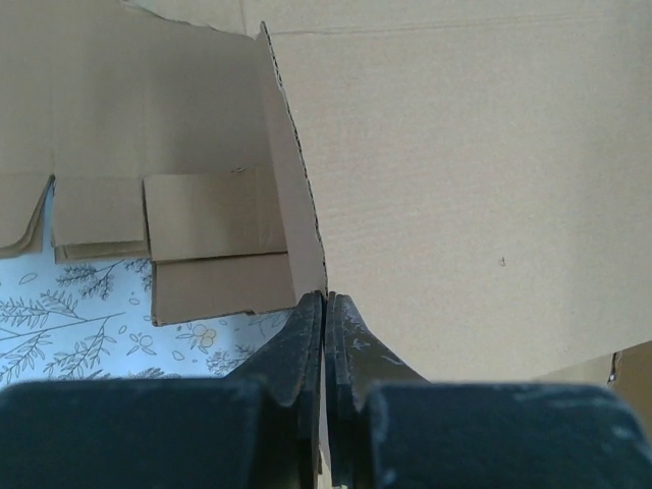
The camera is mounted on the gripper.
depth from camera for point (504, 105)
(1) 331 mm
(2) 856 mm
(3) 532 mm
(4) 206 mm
(4) 206 mm
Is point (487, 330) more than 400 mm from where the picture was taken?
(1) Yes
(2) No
(2) No
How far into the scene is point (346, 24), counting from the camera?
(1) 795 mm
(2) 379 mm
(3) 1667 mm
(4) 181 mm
(4) 181 mm
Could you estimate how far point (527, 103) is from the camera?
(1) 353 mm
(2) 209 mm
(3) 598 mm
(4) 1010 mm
(2) 209 mm
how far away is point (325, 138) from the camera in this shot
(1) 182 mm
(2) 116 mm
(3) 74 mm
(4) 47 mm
(1) 182 mm
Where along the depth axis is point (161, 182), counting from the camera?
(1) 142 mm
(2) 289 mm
(2) 289 mm
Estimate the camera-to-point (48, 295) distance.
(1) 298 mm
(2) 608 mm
(1) 298 mm
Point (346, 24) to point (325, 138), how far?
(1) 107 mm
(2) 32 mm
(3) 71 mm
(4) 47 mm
(4) 47 mm
